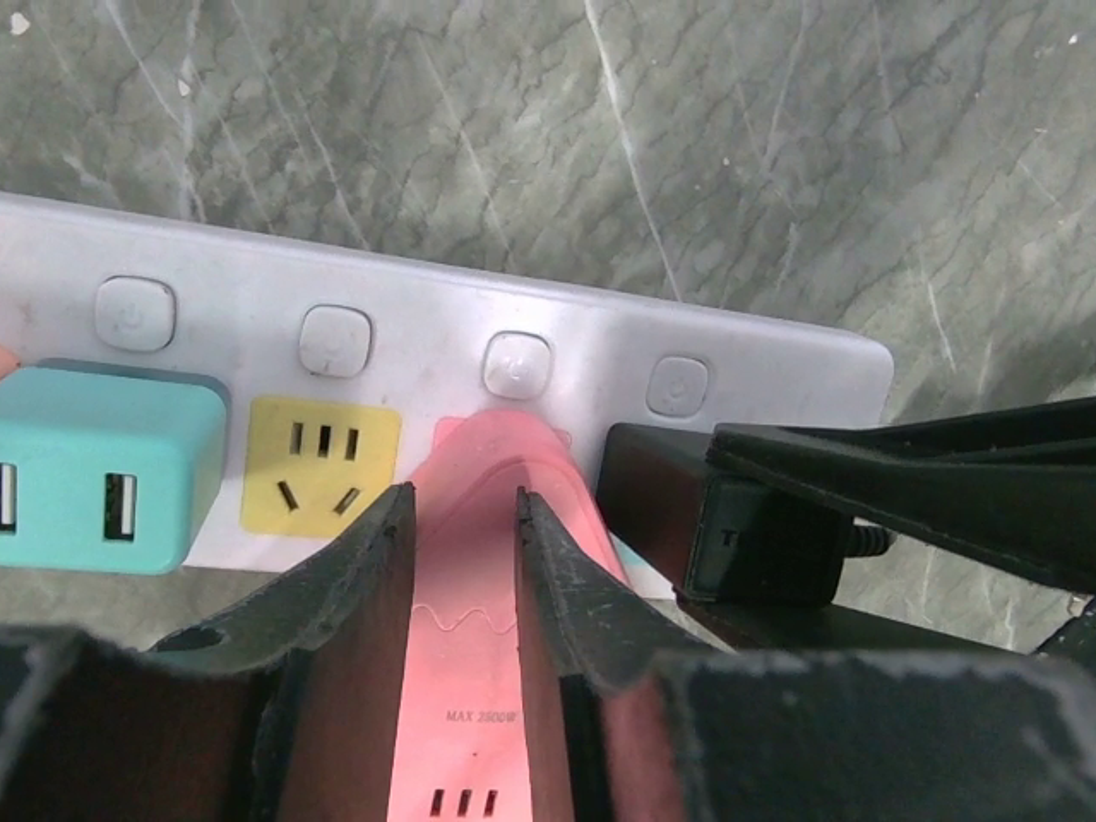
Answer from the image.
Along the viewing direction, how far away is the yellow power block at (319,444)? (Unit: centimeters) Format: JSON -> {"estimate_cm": 16.9}
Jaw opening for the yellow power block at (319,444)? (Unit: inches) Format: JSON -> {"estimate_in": 1.3}
